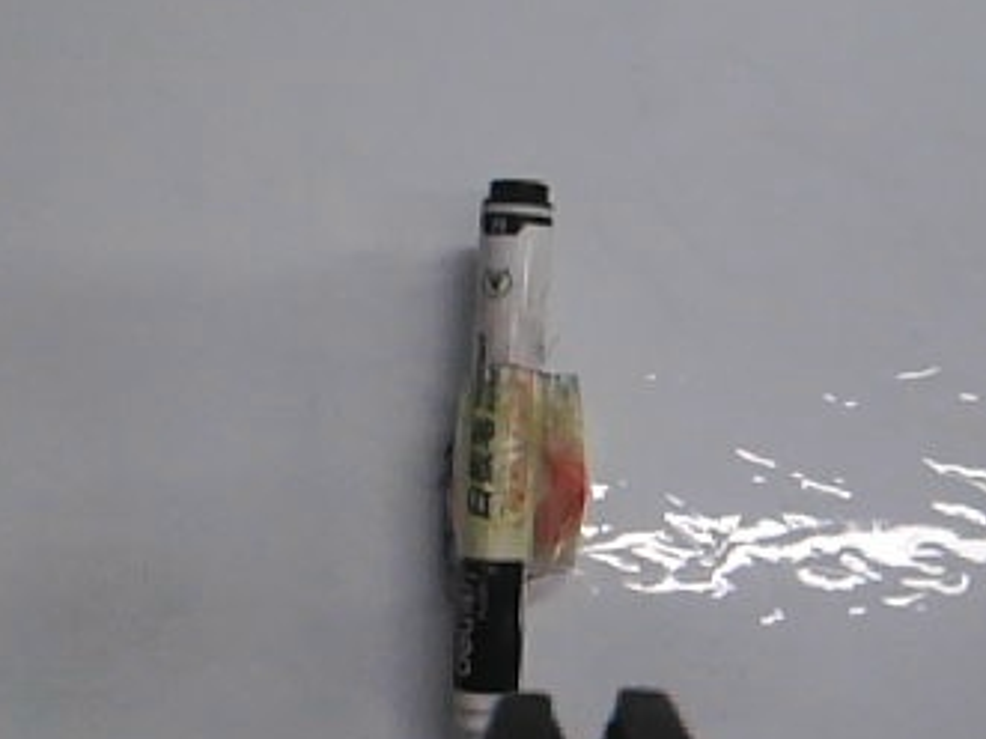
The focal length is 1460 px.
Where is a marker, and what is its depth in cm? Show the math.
Location: (495, 469)
Edges: (478, 729), (514, 179)
Apparent size = √((514 − 478)² + (729 − 179)²) = 551 px
True size ≈ 11.3 cm
Distance from the camera = focal length × true size ÷ apparent size = 1460 × 11.3 ÷ 551 = 29.9 cm
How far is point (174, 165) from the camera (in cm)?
32.4
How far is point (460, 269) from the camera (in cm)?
32.7
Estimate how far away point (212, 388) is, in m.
0.322
